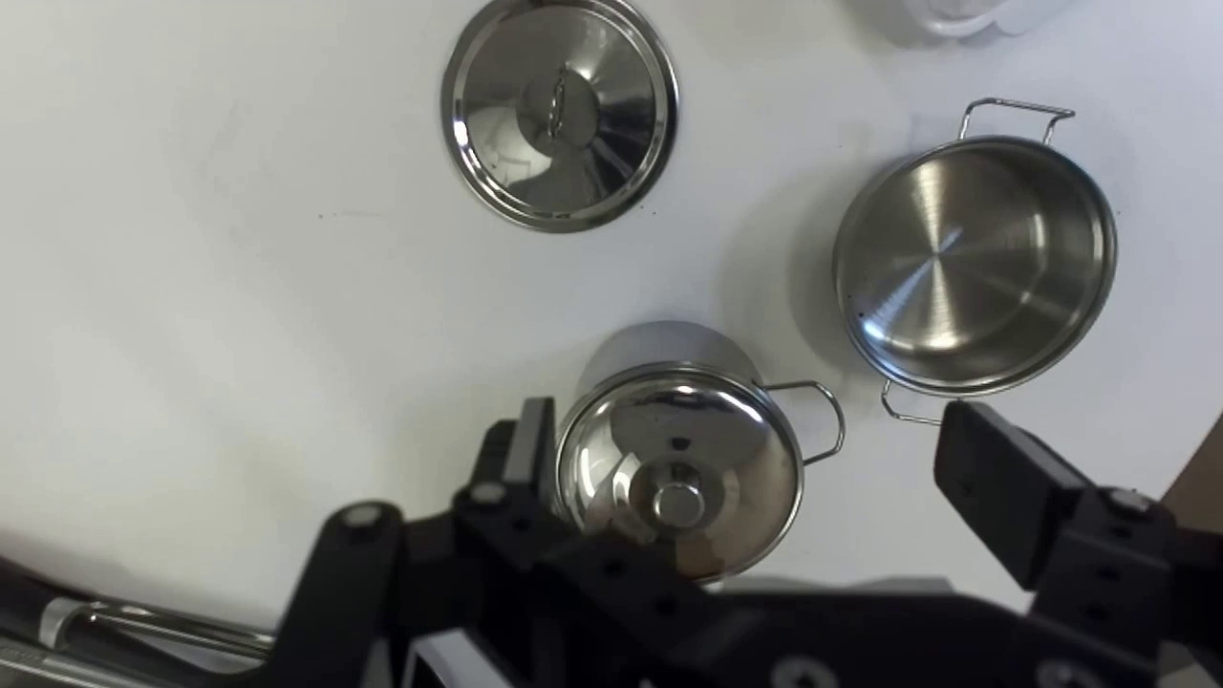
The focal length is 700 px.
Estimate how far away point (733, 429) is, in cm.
26.4
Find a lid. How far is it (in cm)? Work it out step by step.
Position in the image: (708, 431)
Opposite edges: (573, 414), (793, 513)
Size in pixels = sqrt((793 - 573)**2 + (513 - 414)**2) = 241 px
Actual size ~ 9.2 cm
Distance from the camera = focal length * actual size / size in pixels = 700 * 9.2 / 241 = 26.7 cm
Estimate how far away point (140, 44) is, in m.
0.304
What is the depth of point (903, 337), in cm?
30.4
